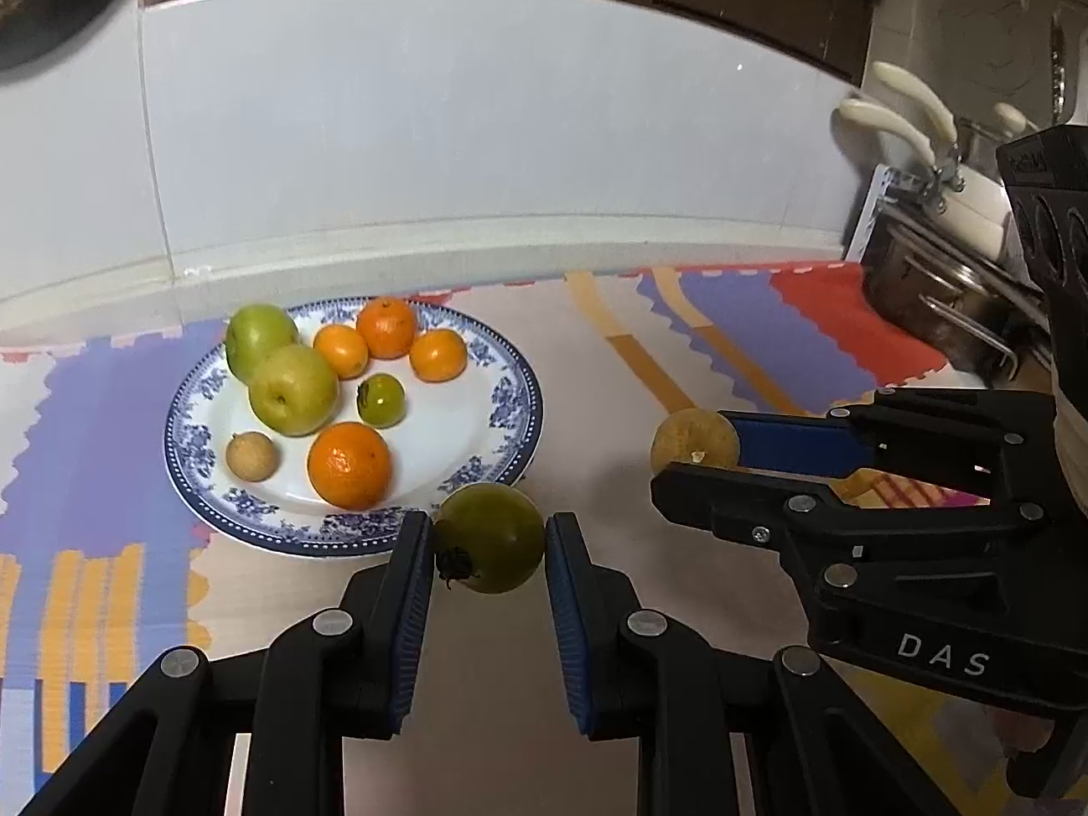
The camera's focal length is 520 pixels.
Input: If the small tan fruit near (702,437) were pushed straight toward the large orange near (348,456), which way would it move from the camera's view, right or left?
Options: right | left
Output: left
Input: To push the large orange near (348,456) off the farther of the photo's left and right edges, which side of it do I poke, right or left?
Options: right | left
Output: left
